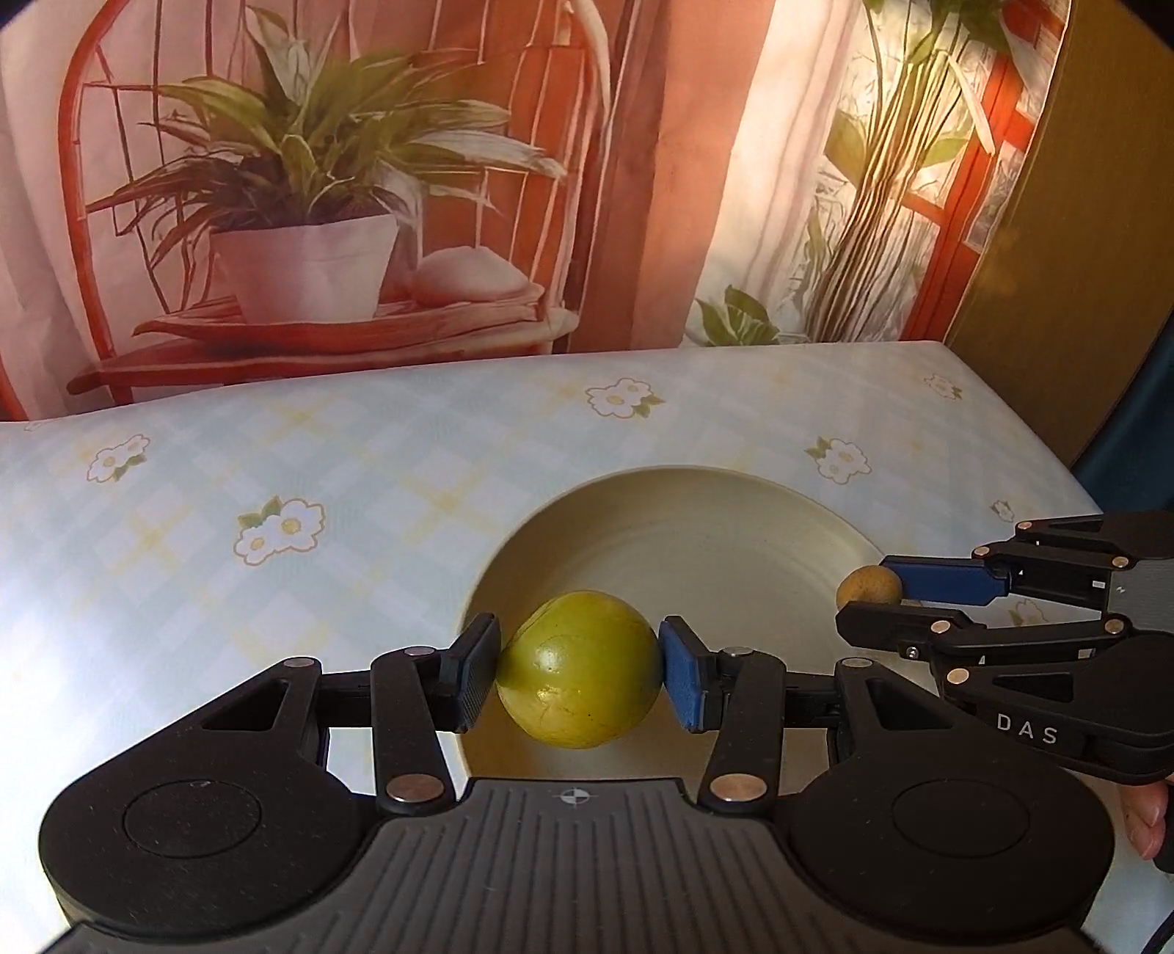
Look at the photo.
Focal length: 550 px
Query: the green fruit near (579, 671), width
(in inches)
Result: About 1.5 in across.
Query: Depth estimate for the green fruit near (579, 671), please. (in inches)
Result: Close to 4.9 in.
